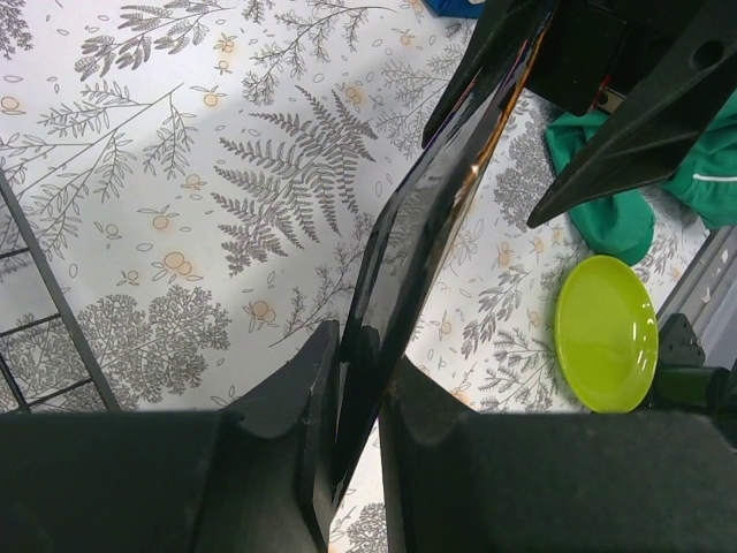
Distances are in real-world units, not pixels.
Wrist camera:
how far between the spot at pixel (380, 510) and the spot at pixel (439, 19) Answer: 40.3 cm
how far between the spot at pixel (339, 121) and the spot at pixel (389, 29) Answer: 10.1 cm
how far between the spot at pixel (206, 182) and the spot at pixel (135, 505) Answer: 27.9 cm
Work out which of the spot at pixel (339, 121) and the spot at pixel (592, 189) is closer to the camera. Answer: the spot at pixel (592, 189)
